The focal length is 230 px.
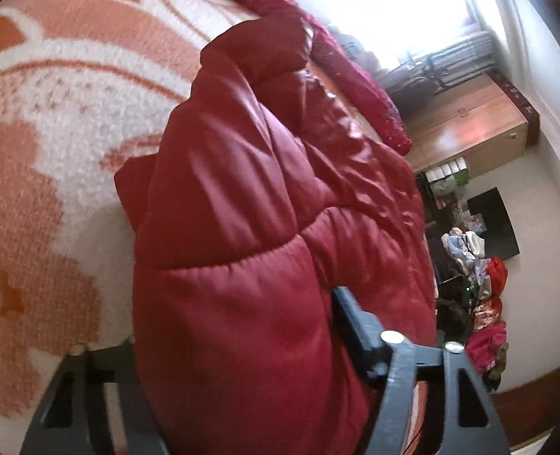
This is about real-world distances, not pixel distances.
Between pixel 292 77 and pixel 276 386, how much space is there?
150 millimetres

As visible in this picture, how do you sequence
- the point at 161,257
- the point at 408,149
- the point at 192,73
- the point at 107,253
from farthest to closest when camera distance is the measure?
1. the point at 408,149
2. the point at 192,73
3. the point at 107,253
4. the point at 161,257

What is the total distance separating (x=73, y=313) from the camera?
0.078 m

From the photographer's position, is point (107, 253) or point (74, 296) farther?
point (107, 253)

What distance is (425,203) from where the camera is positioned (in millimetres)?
1783

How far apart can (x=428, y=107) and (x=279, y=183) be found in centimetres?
272.3

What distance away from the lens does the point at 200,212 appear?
0.065 meters

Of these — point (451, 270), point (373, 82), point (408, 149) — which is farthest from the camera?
point (451, 270)

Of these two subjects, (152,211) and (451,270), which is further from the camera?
(451,270)

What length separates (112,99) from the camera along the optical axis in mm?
125

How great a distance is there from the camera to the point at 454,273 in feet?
4.557

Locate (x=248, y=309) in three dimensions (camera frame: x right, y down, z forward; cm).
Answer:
(-0.9, 2.4, 6.5)

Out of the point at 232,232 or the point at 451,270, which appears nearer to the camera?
the point at 232,232

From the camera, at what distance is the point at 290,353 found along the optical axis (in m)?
0.069

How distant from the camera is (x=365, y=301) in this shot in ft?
0.394

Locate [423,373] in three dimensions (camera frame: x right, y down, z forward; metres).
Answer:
(0.053, 0.052, 0.059)

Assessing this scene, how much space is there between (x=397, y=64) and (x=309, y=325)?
66.21 inches

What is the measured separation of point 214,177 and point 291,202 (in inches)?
1.39

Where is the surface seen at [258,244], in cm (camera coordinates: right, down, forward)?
(-0.7, 0.6, 7.5)

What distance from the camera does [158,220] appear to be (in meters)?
0.063

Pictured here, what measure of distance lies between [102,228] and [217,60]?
11.3 centimetres

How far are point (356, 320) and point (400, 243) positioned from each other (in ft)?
0.345

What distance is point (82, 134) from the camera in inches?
4.10
